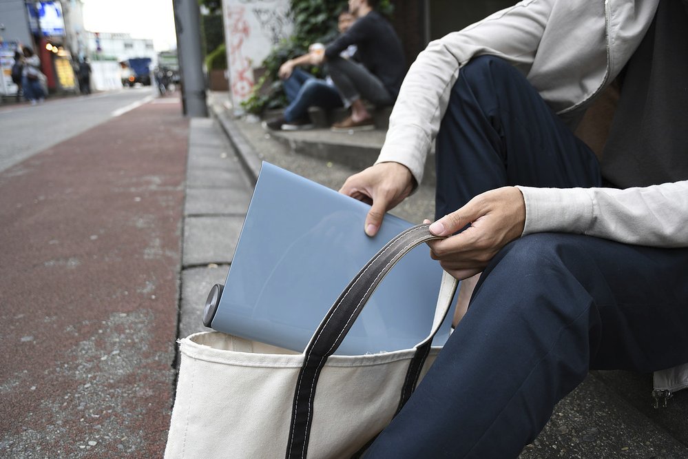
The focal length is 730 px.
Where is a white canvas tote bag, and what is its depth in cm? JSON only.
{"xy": [299, 384], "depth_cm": 88.7}
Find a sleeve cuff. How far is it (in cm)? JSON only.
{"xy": [557, 210], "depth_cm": 96.2}
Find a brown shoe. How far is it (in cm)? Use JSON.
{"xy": [354, 125], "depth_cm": 386.7}
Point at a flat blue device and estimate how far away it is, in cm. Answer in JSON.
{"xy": [317, 269], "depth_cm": 100.8}
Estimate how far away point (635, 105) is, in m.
1.182
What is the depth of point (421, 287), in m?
1.100
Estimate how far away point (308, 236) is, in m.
1.005
